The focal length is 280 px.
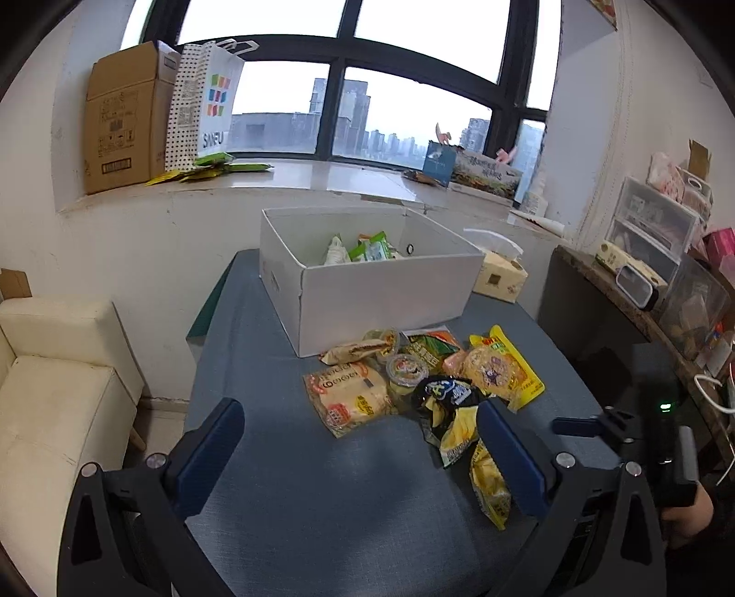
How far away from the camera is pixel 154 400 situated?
745 mm

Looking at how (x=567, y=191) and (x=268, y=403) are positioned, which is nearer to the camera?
(x=268, y=403)

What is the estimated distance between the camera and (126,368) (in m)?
0.587

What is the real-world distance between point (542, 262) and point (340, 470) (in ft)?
2.658

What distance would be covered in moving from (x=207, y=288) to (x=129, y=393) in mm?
440

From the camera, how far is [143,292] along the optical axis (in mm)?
530

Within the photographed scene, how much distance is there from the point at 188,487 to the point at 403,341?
0.339 m

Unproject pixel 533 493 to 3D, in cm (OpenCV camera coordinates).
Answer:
(5.1, 5.2, 6.0)

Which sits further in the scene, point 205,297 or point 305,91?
point 305,91

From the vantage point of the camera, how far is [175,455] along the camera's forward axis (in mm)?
67

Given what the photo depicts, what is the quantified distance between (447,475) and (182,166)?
2.882 feet

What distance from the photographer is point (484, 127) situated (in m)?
0.951

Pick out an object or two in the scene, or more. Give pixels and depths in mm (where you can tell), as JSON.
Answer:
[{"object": "cardboard box", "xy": [121, 118]}, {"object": "paper bag", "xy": [205, 104], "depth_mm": 516}, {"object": "white box", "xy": [386, 295], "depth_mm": 332}, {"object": "tissue box", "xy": [499, 273], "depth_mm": 507}, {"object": "cream sofa", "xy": [49, 394]}, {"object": "blue-grey table", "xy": [284, 496], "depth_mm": 196}]

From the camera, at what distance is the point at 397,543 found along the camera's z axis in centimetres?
17.6

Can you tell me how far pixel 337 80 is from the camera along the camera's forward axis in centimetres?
74.9

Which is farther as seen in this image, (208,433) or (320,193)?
(320,193)

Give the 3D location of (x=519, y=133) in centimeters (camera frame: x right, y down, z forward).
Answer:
(67.5, -79.5, 88.3)

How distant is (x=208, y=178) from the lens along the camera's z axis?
516 millimetres
